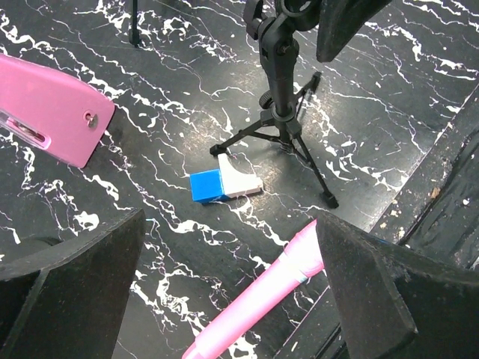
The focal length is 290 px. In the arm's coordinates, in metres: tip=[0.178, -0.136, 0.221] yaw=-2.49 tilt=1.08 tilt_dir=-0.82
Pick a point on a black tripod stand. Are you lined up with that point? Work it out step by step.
Black tripod stand: at (278, 46)
Where the gripper would land, going straight down: (263, 231)
Gap right in the picture ≈ 0.027 m
Gap up in the picture ≈ 0.099 m
Picture right, in the arm's axes = (cos(yaw), sin(yaw)) = (cos(-2.49), sin(-2.49)) = (-0.795, -0.606)
Picture up, in the arm's axes = (-sin(yaw), cos(yaw)) = (0.606, -0.795)
Move = gap right × picture right + gap up × picture up = 0.027 × (-0.795, -0.606) + 0.099 × (0.606, -0.795) = (0.039, -0.095) m
New position = tip + move = (0.178, -0.136) + (0.039, -0.095) = (0.217, -0.231) m
Distance to move = √(0.039² + (-0.095)²) = 0.103 m
Lined up (within 0.02 m)? 0.103 ≥ 0.02, so no
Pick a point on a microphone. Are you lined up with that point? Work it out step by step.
Microphone: at (300, 261)
Where the gripper would land, going straight down: (263, 231)
Gap right in the picture ≈ 0.041 m
Gap up in the picture ≈ -0.032 m
Picture right, in the arm's axes = (cos(yaw), sin(yaw)) = (cos(-2.49), sin(-2.49)) = (-0.795, -0.606)
Picture up, in the arm's axes = (-sin(yaw), cos(yaw)) = (0.606, -0.795)
Move = gap right × picture right + gap up × picture up = 0.041 × (-0.795, -0.606) + (-0.032) × (0.606, -0.795) = (-0.052, 0.001) m
New position = tip + move = (0.178, -0.136) + (-0.052, 0.001) = (0.126, -0.135) m
Distance to move = √((-0.052)² + 0.001²) = 0.052 m
Lined up (within 0.02 m)? 0.052 ≥ 0.02, so no
